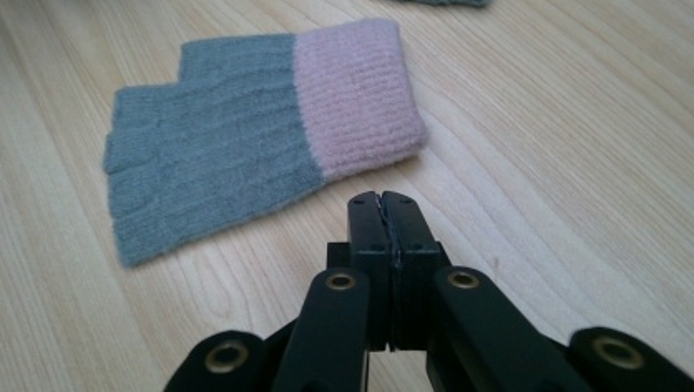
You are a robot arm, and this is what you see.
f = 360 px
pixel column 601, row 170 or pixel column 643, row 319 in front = Pixel column 643, row 319.
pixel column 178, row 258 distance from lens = 16 cm.
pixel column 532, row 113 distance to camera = 18 cm.
